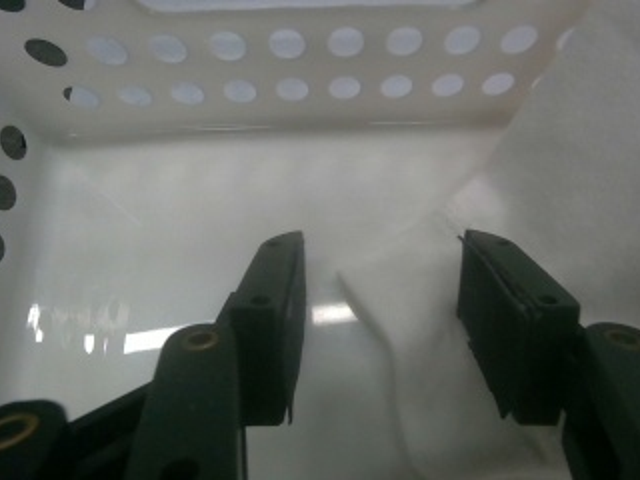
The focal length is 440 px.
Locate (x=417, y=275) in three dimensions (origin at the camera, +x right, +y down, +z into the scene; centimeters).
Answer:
(2.6, 0.9, 11.5)

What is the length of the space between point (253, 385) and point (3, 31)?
3.67 inches

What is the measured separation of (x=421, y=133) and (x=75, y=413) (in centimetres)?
11.7

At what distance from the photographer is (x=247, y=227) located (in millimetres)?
120

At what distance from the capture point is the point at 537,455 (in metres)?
0.089

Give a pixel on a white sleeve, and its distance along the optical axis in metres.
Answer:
[417,391], 0.106 metres

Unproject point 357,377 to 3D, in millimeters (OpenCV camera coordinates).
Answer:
(9, 35, 109)

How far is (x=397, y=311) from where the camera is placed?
4.38 inches

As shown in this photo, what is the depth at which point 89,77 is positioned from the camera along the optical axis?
0.109 m

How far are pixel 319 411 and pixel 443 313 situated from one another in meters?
0.039

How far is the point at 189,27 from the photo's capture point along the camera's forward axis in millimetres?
98

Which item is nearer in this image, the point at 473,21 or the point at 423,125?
the point at 473,21

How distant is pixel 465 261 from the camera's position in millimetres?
94

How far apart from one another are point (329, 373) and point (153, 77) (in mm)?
86

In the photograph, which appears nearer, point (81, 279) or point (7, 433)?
point (7, 433)

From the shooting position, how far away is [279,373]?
0.235 feet

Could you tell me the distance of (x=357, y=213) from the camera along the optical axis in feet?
0.399

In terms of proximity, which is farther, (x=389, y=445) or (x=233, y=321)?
(x=389, y=445)
